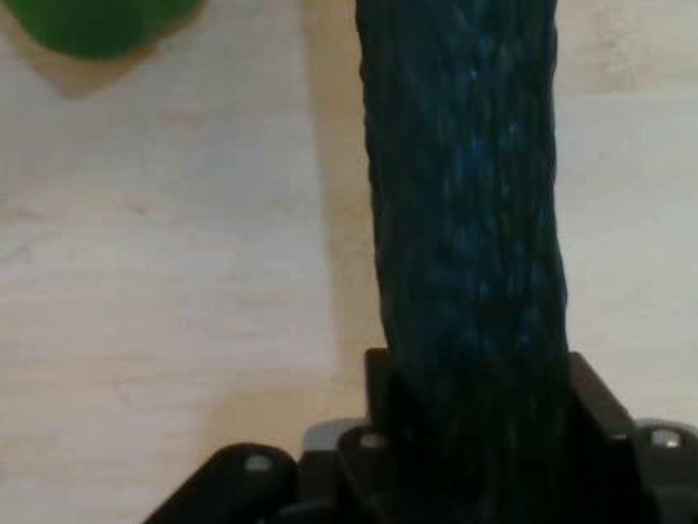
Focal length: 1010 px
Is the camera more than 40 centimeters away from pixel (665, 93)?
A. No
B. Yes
A
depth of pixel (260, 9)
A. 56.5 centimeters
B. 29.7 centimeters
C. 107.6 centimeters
B
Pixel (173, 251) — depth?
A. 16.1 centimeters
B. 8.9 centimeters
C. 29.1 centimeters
C
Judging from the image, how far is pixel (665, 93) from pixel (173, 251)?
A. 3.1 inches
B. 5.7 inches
B
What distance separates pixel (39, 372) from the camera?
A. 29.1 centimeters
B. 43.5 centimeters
A
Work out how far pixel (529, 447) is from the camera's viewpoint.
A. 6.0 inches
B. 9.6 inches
A
